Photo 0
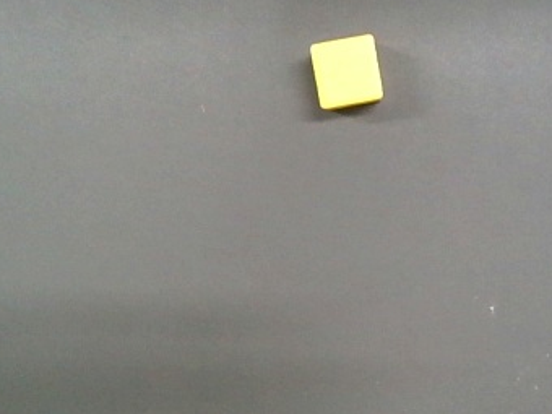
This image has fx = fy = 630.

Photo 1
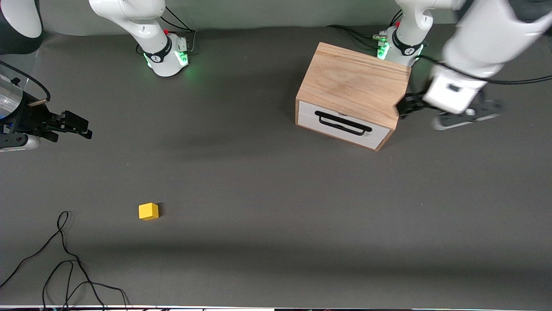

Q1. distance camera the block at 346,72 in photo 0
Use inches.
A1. about 19.2 in

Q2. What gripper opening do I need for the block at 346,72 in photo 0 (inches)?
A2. about 2.1 in

